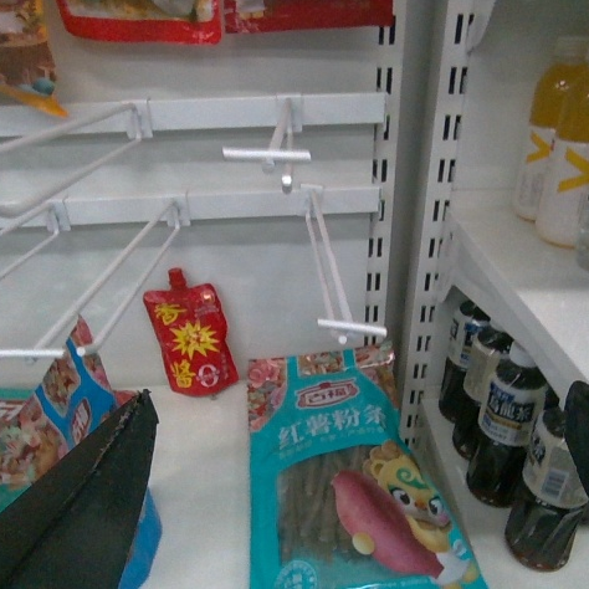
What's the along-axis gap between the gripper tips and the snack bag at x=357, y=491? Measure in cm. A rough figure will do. 24
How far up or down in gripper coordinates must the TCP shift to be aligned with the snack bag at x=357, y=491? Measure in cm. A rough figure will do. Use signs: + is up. -32
